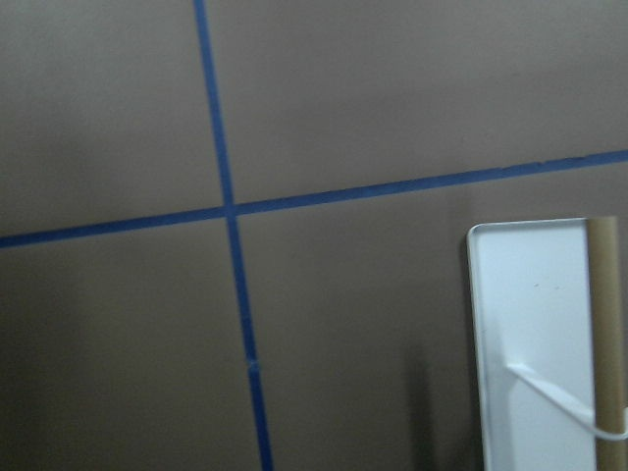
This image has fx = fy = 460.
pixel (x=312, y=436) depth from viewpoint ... 38.6 centimeters
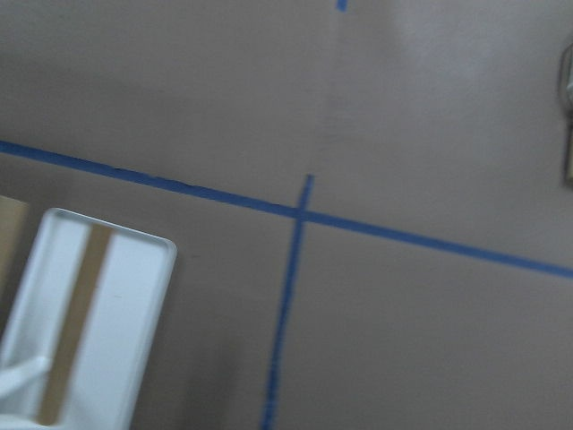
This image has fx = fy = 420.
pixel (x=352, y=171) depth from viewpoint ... 38.5 centimeters
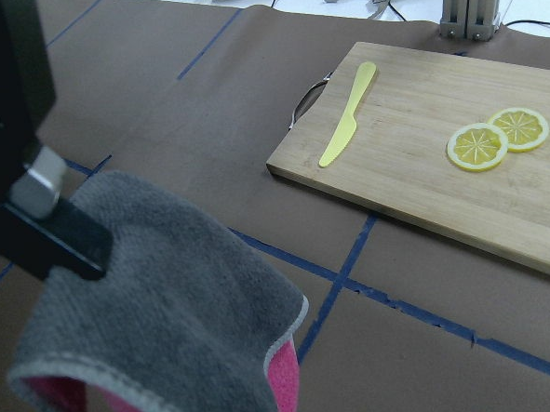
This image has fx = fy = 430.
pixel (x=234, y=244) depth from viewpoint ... 20.4 centimeters
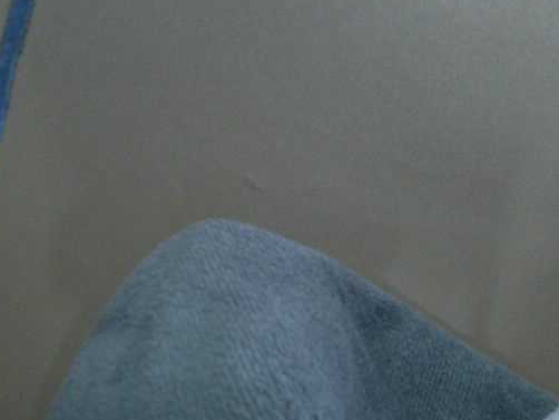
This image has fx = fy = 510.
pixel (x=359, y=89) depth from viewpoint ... 20.9 centimeters
